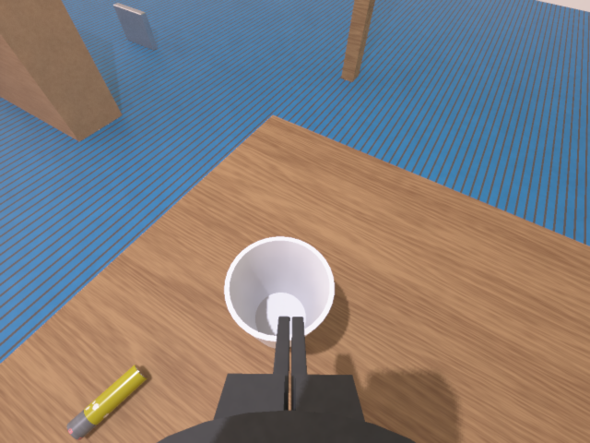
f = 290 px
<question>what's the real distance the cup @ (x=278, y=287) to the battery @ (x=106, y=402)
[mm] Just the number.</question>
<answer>145</answer>
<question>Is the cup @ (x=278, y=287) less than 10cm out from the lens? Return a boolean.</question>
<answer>False</answer>
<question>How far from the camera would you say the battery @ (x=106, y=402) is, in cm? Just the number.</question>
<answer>19.9</answer>
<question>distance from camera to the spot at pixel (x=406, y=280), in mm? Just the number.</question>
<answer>274</answer>
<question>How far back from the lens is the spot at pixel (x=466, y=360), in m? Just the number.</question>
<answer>0.236</answer>
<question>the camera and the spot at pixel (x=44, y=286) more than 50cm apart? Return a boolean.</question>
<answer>True</answer>
